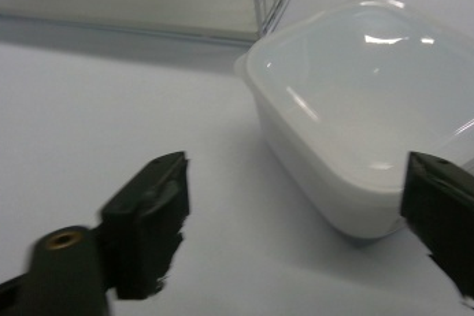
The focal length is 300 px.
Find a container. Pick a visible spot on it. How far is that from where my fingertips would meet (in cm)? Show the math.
Where the fingertips would meet: pixel (292, 168), depth ≈ 11.2 cm
Container: pixel (337, 92), depth ≈ 15.4 cm
Ahead = object depth - fingertip depth = 15.4 - 11.2 = 4.2 cm
Right of the fingertips ≈ 2.7 cm
Down from the fingertips ≈ -3.7 cm
Total distance = √(ahead² + right² + down²) = √(4.2² + 2.7² + (-3.7)²) = 6.2 cm
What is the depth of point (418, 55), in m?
0.160
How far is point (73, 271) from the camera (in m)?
0.054
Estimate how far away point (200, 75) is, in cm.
26.7
